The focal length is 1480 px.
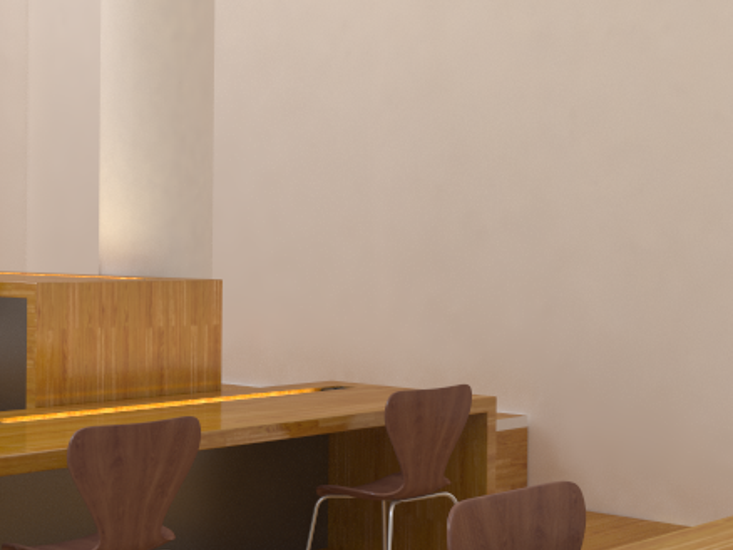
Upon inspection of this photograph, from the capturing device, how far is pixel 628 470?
6.08 meters

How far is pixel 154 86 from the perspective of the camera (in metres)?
5.46

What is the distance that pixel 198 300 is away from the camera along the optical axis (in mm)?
5011

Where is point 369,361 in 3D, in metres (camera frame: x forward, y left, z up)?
(7.03, -0.01, -0.41)

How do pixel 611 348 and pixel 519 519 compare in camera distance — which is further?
pixel 611 348

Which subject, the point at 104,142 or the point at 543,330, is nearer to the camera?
the point at 104,142

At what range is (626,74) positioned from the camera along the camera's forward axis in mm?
6058

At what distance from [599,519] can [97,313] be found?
239cm

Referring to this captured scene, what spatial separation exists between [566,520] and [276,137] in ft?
16.3

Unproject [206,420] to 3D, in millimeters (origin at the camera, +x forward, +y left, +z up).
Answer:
(4245, 454, -414)

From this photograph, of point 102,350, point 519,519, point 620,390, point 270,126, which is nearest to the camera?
point 519,519

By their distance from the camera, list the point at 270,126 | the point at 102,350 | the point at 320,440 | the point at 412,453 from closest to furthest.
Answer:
the point at 412,453
the point at 102,350
the point at 320,440
the point at 270,126

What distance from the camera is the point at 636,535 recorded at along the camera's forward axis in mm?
5679

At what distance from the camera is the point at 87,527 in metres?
4.63

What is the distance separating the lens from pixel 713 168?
5796 mm

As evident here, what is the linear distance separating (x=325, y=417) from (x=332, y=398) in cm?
50

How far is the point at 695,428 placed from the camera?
586cm

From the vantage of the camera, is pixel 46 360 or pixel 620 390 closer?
pixel 46 360

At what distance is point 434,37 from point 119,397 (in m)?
2.69

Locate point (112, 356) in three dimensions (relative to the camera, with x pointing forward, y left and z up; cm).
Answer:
(475, 81, -26)

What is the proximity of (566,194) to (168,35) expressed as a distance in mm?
1847

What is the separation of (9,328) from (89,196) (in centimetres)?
266

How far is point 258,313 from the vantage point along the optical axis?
7529 mm
